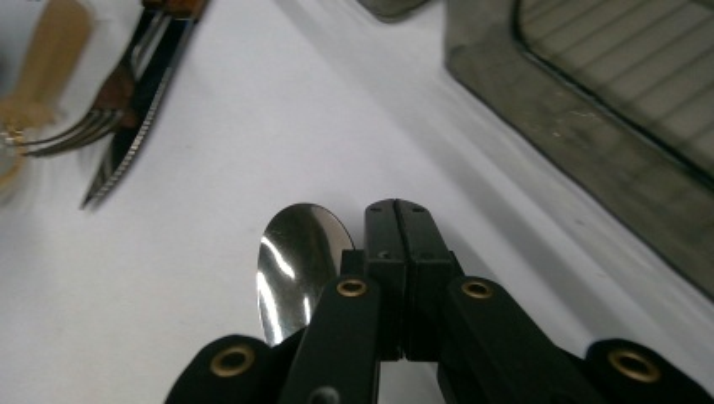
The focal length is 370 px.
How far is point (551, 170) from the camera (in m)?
0.12
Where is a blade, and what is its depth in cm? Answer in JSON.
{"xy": [127, 140], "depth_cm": 15.3}
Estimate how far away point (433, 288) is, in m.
0.07
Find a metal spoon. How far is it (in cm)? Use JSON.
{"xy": [305, 239], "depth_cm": 9.3}
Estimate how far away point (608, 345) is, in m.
0.05
